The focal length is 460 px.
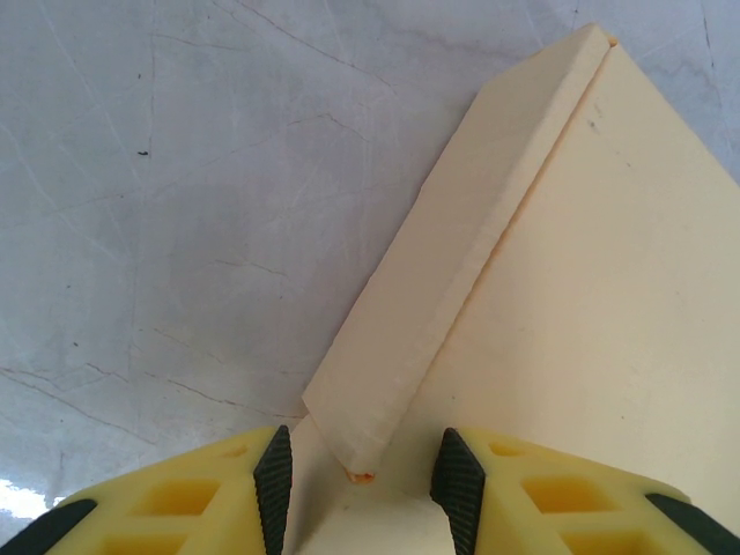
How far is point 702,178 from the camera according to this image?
0.364 ft

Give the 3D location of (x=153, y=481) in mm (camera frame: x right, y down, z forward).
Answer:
(-31, 30, 67)

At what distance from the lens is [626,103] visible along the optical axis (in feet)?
0.328

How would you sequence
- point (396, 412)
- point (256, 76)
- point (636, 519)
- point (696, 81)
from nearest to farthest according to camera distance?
point (636, 519) < point (396, 412) < point (256, 76) < point (696, 81)

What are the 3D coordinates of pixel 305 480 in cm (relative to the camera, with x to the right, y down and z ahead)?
(-1.2, 4.2, 9.4)

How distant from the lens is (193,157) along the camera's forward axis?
10.5 cm

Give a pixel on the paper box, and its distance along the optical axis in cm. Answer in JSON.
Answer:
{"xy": [601, 289], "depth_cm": 10.0}

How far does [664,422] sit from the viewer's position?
0.369ft

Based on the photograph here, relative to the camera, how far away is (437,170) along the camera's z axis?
121mm

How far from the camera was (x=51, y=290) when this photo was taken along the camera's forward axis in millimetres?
97

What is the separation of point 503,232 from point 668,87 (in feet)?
0.386

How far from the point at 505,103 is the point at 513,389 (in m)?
0.066

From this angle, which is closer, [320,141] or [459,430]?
[459,430]

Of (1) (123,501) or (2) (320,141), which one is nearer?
(1) (123,501)

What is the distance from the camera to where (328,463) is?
0.090m

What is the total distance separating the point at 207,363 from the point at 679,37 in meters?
0.186

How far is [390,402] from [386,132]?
7.2 cm

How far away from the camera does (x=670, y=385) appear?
11.2 centimetres
